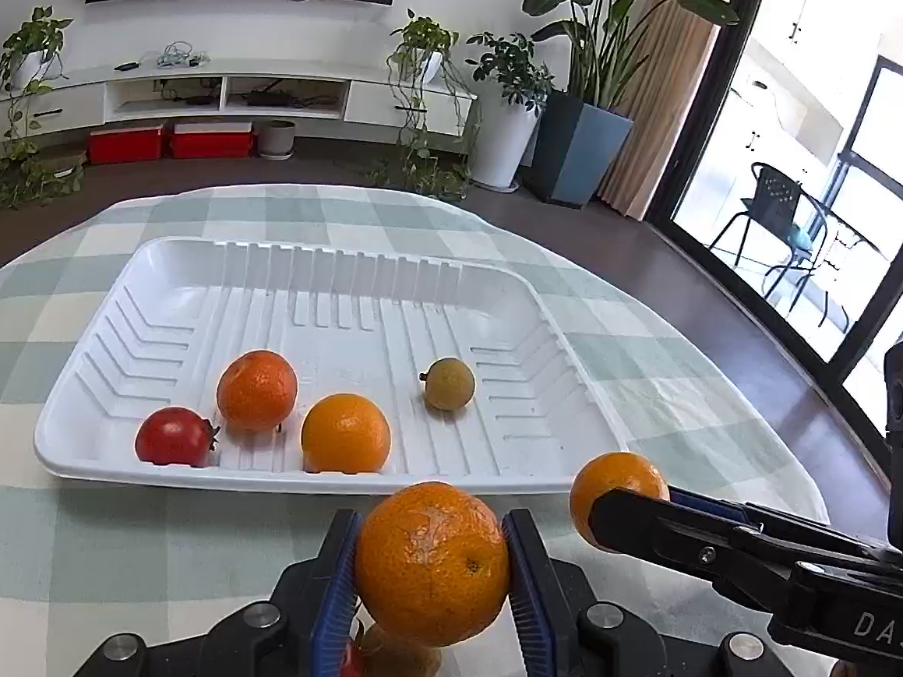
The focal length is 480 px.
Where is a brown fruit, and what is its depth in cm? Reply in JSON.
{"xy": [400, 659], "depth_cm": 14.8}
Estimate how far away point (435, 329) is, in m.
0.324
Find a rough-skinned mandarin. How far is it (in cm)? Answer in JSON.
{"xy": [428, 604], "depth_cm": 9.6}
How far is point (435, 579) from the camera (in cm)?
9.6
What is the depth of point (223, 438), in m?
0.215
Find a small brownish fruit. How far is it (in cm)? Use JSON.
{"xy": [449, 384], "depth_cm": 25.3}
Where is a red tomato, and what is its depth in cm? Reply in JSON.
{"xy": [174, 437], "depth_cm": 17.6}
